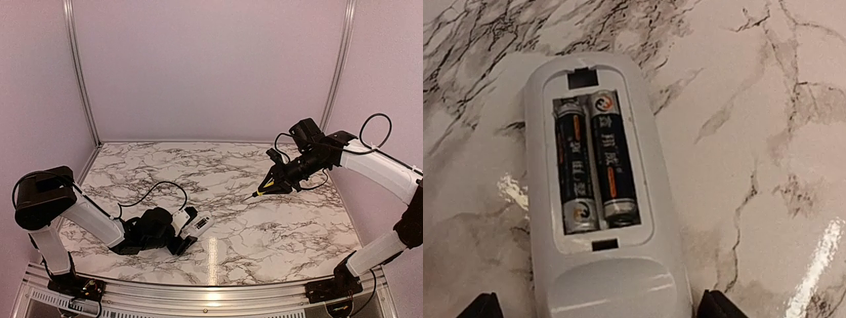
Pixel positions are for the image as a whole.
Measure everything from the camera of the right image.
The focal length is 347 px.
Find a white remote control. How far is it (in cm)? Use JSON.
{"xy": [605, 291], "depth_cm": 8.3}
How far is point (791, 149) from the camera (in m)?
0.120
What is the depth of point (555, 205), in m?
0.098
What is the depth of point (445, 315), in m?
0.100
